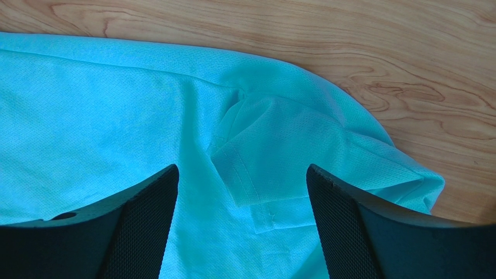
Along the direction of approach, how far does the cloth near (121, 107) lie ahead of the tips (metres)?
About 0.060 metres
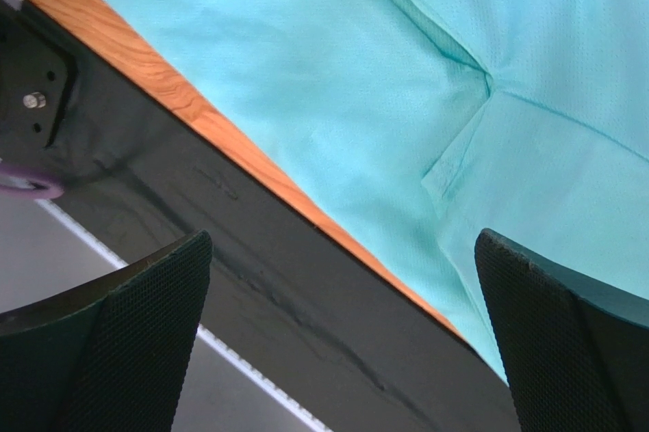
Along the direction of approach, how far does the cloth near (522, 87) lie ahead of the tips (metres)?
About 0.075 metres
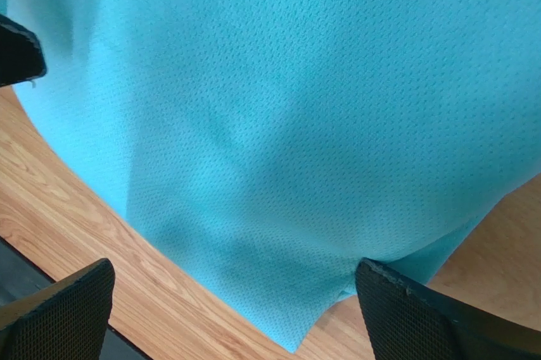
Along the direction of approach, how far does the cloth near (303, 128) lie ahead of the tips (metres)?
About 0.012 metres
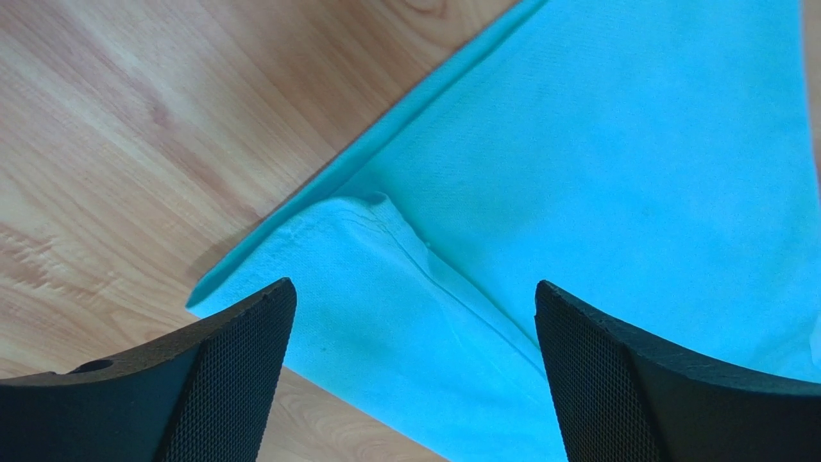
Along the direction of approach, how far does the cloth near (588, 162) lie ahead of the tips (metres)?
About 0.103 metres
